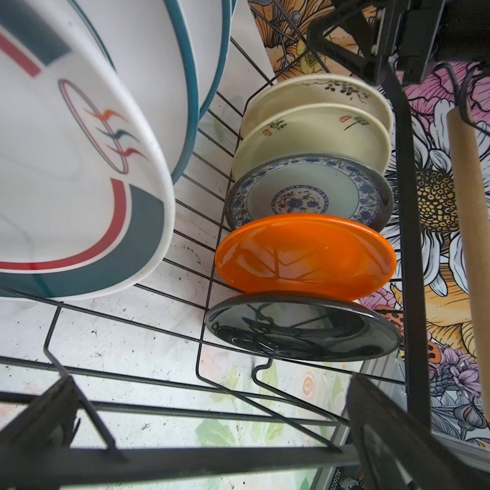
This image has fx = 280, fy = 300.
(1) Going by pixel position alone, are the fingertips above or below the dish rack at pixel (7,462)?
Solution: above
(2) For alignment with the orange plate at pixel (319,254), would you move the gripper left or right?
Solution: right
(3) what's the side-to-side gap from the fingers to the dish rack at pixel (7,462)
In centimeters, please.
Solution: 4.5 to the left
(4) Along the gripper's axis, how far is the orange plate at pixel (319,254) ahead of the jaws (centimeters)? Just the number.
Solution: 13.2
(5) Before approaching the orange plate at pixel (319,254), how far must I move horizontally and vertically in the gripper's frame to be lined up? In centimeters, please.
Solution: 8.9 to the right, then 2.5 down
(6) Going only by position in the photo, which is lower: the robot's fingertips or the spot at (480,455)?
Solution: the spot at (480,455)
